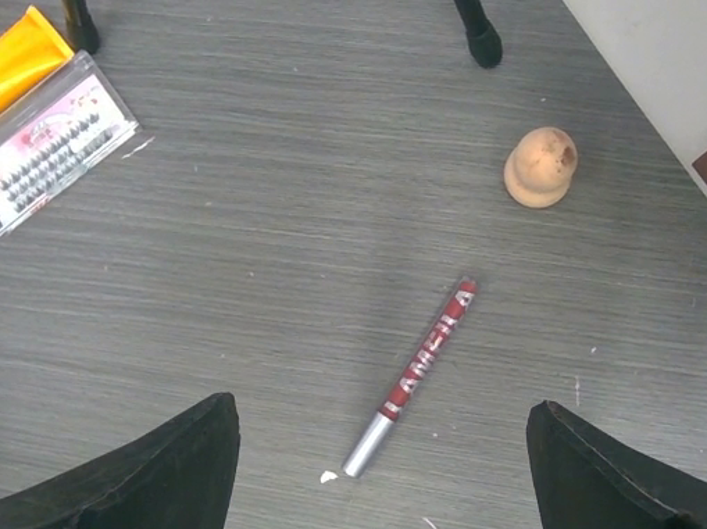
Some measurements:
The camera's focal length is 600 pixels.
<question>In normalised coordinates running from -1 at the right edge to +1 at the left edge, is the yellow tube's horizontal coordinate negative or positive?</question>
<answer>Positive</answer>
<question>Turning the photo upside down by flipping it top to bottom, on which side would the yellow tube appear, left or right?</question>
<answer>Left</answer>
